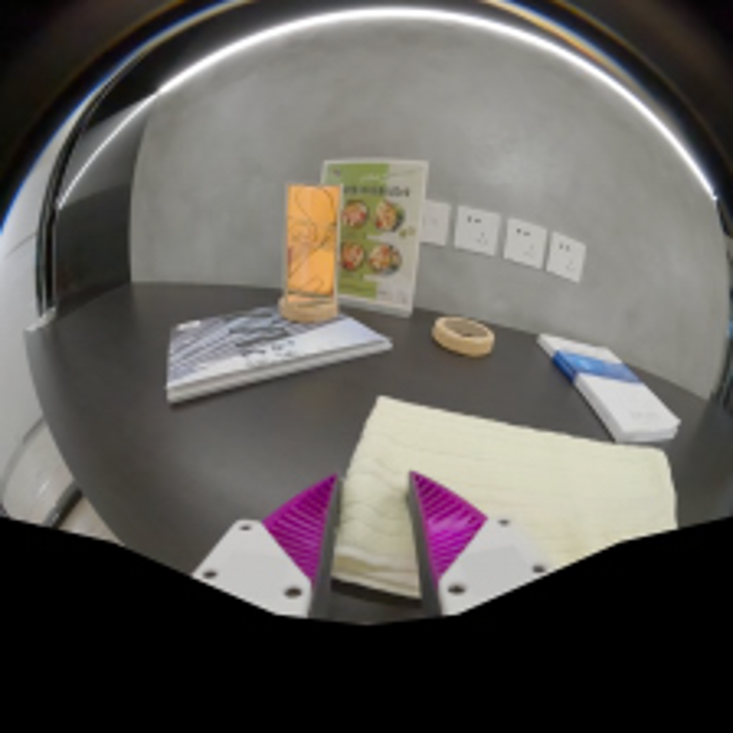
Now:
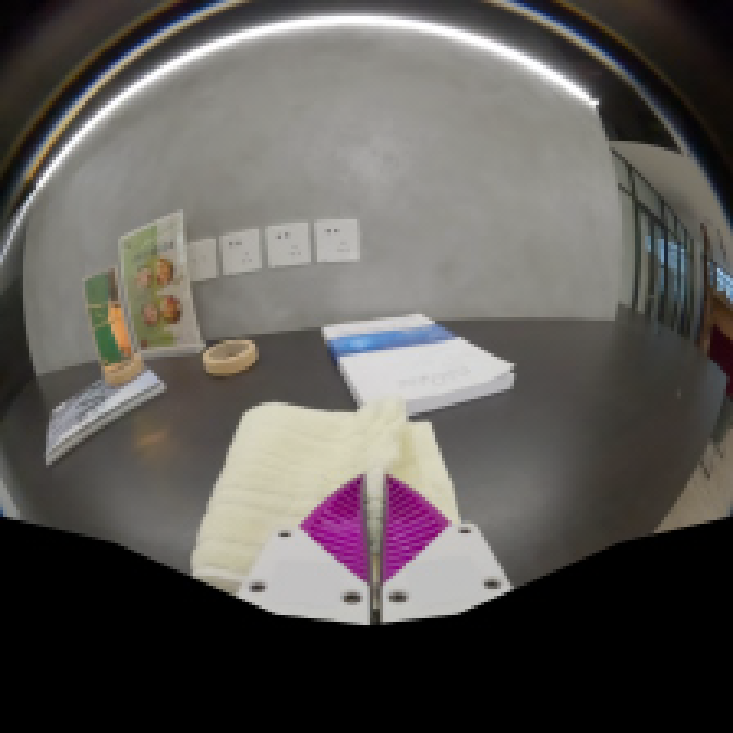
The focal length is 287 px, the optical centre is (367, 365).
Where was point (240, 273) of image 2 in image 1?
[471, 251]
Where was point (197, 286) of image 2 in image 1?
[422, 246]
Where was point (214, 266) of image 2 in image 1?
[444, 233]
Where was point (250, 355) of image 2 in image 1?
[488, 342]
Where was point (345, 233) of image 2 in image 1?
[573, 254]
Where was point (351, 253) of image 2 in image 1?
[575, 274]
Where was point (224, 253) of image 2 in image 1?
[458, 224]
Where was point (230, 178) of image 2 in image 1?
[476, 153]
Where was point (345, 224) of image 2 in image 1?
[575, 245]
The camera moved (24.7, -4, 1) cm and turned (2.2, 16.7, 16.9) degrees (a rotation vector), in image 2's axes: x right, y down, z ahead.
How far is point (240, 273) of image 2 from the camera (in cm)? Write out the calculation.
In image 1: (471, 251)
Lens distortion: too large to triangulate
Depth ≈ 54.2 cm
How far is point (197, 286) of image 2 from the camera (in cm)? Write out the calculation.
In image 1: (422, 246)
Lens distortion: too large to triangulate
Depth ≈ 53.7 cm
